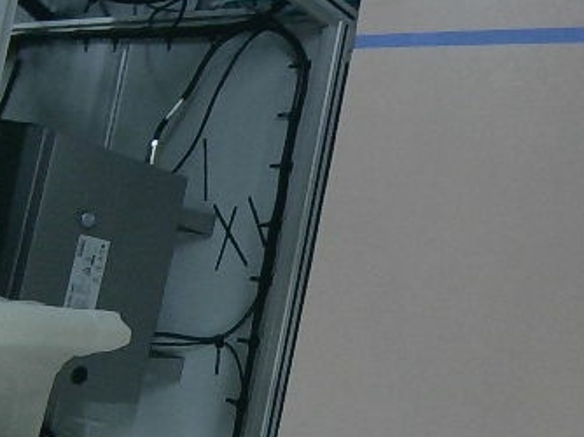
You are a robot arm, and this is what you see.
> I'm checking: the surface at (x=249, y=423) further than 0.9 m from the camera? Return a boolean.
True
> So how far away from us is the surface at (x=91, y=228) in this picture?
1.46 m
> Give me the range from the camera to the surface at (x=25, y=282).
1.36 m
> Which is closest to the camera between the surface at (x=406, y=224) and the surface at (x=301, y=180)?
The surface at (x=406, y=224)
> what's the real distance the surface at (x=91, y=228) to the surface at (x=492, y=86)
1.04 m
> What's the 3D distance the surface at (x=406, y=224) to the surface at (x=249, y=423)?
1.12 m
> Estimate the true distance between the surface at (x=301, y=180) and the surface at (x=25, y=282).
0.55 m
